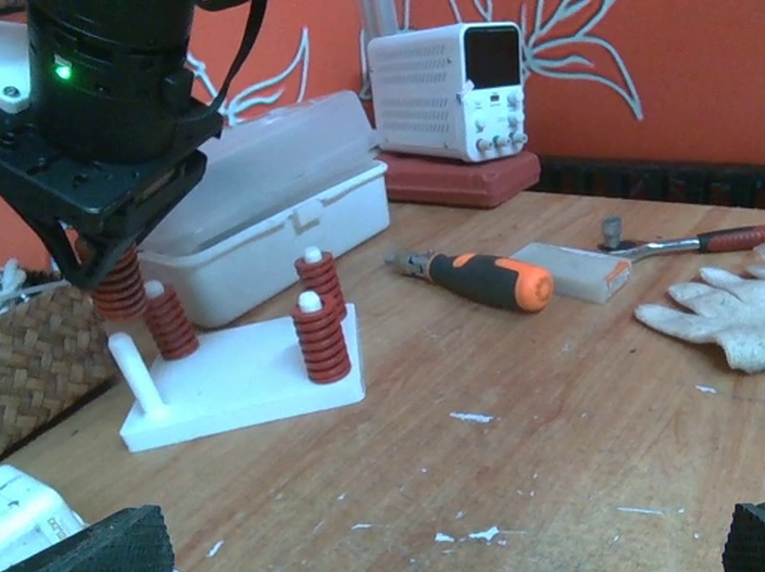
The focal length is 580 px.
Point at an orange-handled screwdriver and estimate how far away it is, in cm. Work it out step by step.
Pixel: (503, 283)
Opposite edges: (465, 296), (474, 254)
Apparent span = sqrt((474 - 465)**2 + (296 - 254)**2) = 43 px
Real span ~ 3.5 cm
Depth = focal length * real span / apparent span = 580 * 3.5 / 43 = 47.2 cm
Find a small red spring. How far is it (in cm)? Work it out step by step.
Pixel: (318, 325)
Opposite edges: (309, 290), (332, 381)
Apparent span = sqrt((332 - 309)**2 + (381 - 290)**2) = 94 px
Real span ~ 6.2 cm
Depth = focal length * real span / apparent span = 580 * 6.2 / 94 = 38.3 cm
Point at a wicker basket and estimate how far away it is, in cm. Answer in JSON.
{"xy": [36, 358], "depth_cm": 39.3}
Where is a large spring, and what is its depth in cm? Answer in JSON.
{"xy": [318, 265], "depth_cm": 43.2}
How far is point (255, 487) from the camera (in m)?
0.333
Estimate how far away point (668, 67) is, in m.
0.628
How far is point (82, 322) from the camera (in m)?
0.417
